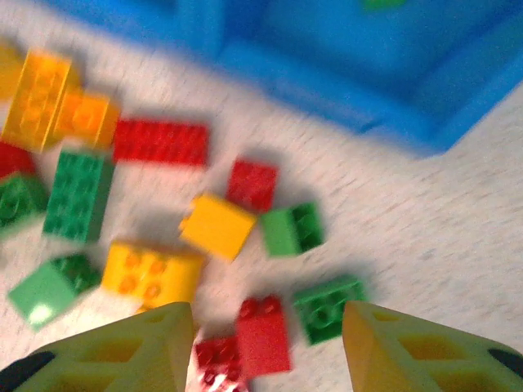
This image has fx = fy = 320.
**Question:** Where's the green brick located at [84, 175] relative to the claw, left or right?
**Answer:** left

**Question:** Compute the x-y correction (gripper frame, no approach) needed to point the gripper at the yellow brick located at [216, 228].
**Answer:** left 31 millimetres, down 35 millimetres

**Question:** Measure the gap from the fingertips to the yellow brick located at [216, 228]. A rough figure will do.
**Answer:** 117 millimetres

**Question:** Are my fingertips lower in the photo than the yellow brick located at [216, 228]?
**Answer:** yes

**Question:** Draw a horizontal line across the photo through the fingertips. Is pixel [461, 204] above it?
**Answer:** yes

